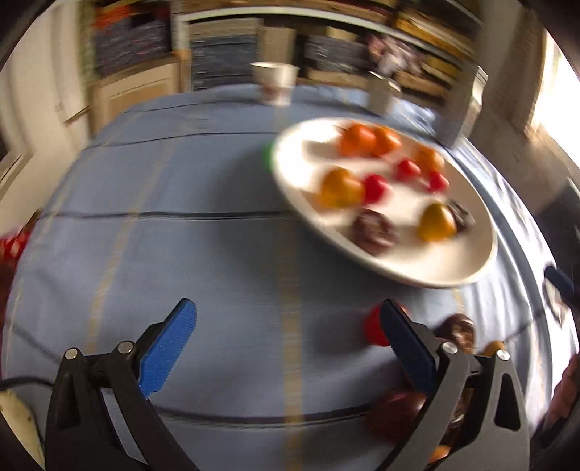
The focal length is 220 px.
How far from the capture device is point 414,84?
89.7cm

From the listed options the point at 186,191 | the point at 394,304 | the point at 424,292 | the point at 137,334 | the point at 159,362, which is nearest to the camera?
the point at 159,362

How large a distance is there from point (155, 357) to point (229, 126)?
0.33 m

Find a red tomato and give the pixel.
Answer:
[375, 328]

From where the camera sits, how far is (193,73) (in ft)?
2.97

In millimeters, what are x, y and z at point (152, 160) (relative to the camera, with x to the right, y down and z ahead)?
(-180, -105, 245)

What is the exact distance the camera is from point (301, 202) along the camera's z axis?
155mm

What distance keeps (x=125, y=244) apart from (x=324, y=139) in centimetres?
25.2

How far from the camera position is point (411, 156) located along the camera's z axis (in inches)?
9.82

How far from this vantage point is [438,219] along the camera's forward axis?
6.20 inches

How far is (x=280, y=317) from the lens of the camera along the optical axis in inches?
5.66

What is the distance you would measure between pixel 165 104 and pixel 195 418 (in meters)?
0.55

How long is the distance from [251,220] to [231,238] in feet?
0.08

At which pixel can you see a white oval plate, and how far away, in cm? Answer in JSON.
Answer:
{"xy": [453, 270], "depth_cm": 15.3}

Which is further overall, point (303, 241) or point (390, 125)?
point (390, 125)

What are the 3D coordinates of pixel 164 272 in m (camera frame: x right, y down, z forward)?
(-0.096, 0.026, 0.155)

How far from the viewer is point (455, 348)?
6.1 centimetres

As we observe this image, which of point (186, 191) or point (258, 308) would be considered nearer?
point (258, 308)

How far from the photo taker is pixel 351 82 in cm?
101.8
